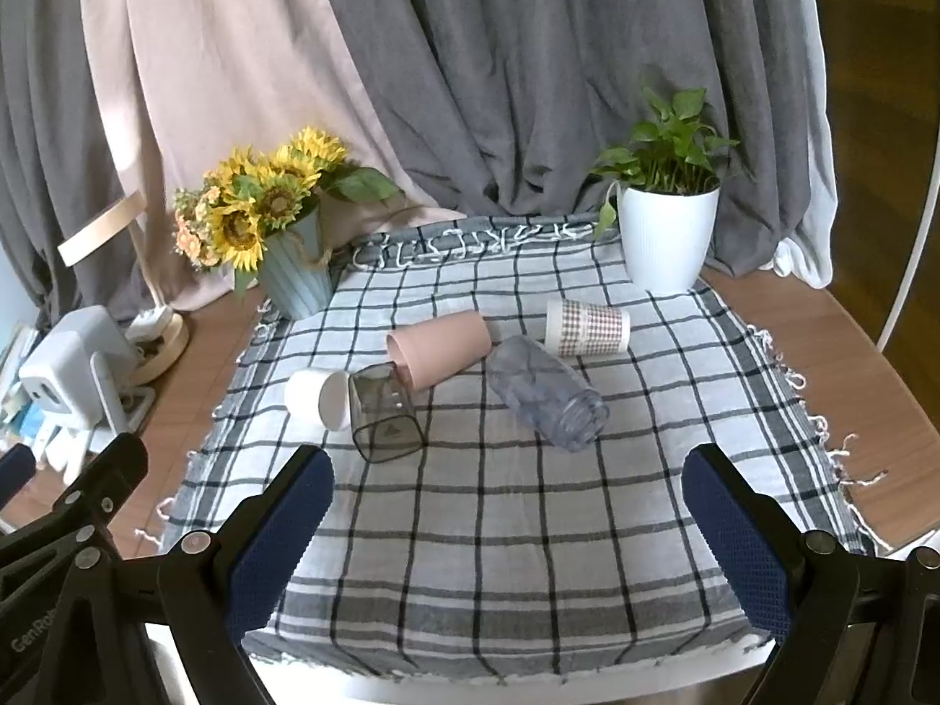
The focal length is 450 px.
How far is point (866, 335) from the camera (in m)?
0.477
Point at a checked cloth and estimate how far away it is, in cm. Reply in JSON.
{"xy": [490, 551], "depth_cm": 33.9}
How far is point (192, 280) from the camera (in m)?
0.763
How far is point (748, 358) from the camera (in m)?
0.471
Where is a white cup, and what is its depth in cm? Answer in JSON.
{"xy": [314, 395], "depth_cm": 42.9}
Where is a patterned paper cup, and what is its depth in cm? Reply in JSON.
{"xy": [574, 326], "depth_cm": 48.1}
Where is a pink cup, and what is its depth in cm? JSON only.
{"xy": [430, 349], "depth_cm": 47.1}
